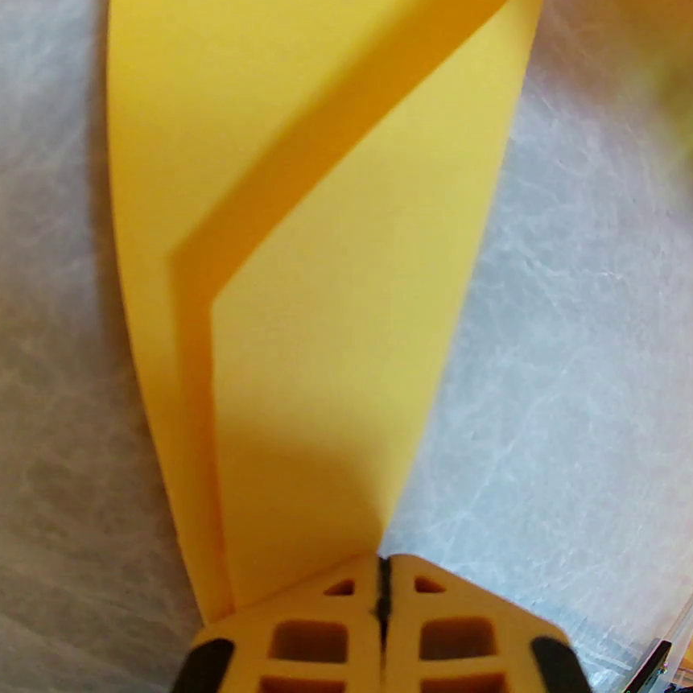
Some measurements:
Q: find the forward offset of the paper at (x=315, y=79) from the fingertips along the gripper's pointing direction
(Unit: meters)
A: 0.017 metres.
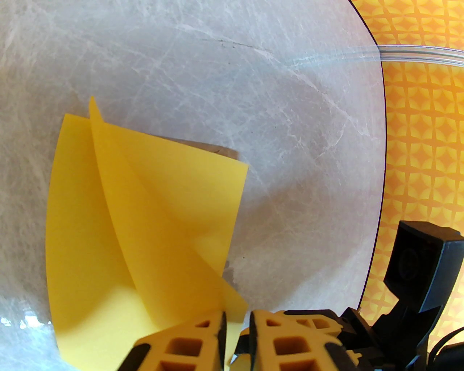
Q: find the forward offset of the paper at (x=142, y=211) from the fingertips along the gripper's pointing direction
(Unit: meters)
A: 0.015 metres.
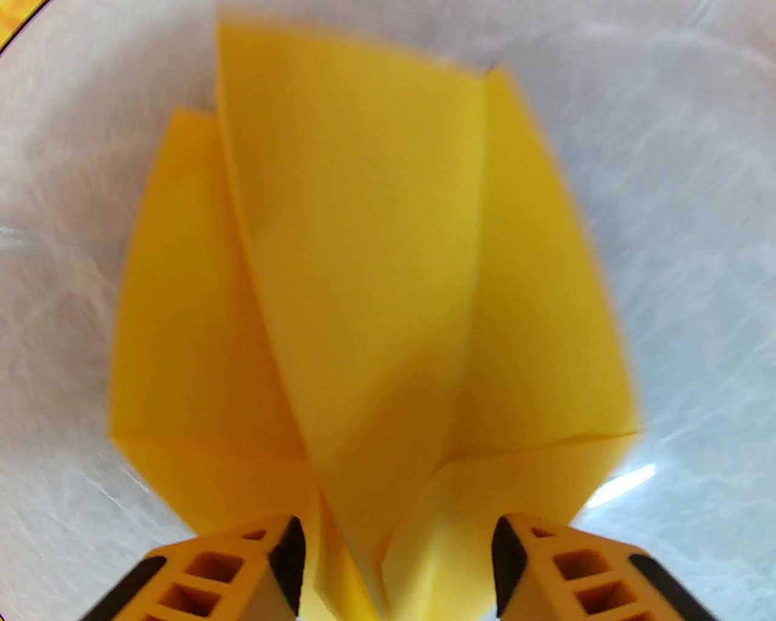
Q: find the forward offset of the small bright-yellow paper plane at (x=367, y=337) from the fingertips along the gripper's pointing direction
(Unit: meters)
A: 0.026 metres.
